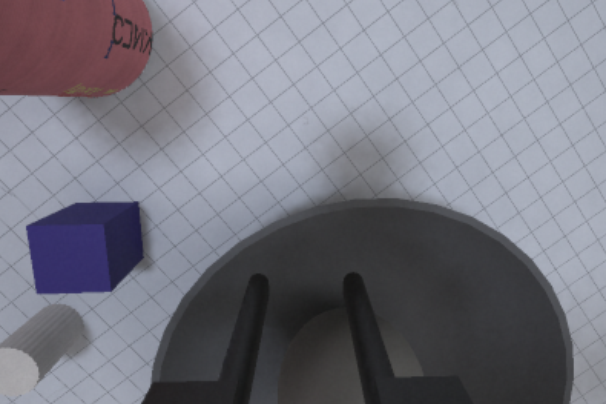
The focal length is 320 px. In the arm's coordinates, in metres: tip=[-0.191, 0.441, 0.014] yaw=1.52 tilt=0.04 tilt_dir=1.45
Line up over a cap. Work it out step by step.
Cap: at (31, 351)
Going straight down, the gripper lands at: (303, 245)
Gap right in the picture ≈ -0.109 m
Gap up in the picture ≈ -0.037 m
Picture right, in the arm's axes = (cos(yaw), sin(yaw)) = (cos(1.52), sin(1.52)) = (0.051, 0.999)
Picture up, in the arm's axes = (-sin(yaw), cos(yaw)) = (-0.999, 0.051)
Move = gap right * picture right + gap up * picture up = -0.109 * (0.051, 0.999) + (-0.037) * (-0.999, 0.051) = (0.031, -0.111) m
Goal = tip + move = (-0.191, 0.441) + (0.031, -0.111) = (-0.160, 0.330) m
Length of the move = sqrt(0.031^2 + (-0.111)^2) = 0.115 m
Lined up before the move (within 0.02 m)? 0.115 >= 0.02, so no
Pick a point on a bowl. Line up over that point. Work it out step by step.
Bowl: at (411, 283)
Going straight down, the gripper lands at: (303, 245)
Gap right in the picture ≈ 0.053 m
Gap up in the picture ≈ -0.026 m
Picture right, in the arm's axes = (cos(yaw), sin(yaw)) = (cos(1.52), sin(1.52)) = (0.051, 0.999)
Picture up, in the arm's axes = (-sin(yaw), cos(yaw)) = (-0.999, 0.051)
Move = gap right * picture right + gap up * picture up = 0.053 * (0.051, 0.999) + (-0.026) * (-0.999, 0.051) = (0.029, 0.052) m
Goal = tip + move = (-0.191, 0.441) + (0.029, 0.052) = (-0.162, 0.493) m
Length of the move = sqrt(0.029^2 + 0.052^2) = 0.060 m
Lined up before the move (within 0.02 m)? 0.060 >= 0.02, so no
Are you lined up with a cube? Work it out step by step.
Cube: at (85, 248)
Going straight down, the gripper lands at: (303, 245)
Gap right in the picture ≈ -0.082 m
Gap up in the picture ≈ 0.007 m
Picture right, in the arm's axes = (cos(yaw), sin(yaw)) = (cos(1.52), sin(1.52)) = (0.051, 0.999)
Picture up, in the arm's axes = (-sin(yaw), cos(yaw)) = (-0.999, 0.051)
Move = gap right * picture right + gap up * picture up = -0.082 * (0.051, 0.999) + 0.007 * (-0.999, 0.051) = (-0.011, -0.082) m
Goal = tip + move = (-0.191, 0.441) + (-0.011, -0.082) = (-0.202, 0.359) m
Length of the move = sqrt((-0.011)^2 + (-0.082)^2) = 0.083 m
Lined up (within 0.02 m)? 0.083 >= 0.02, so no
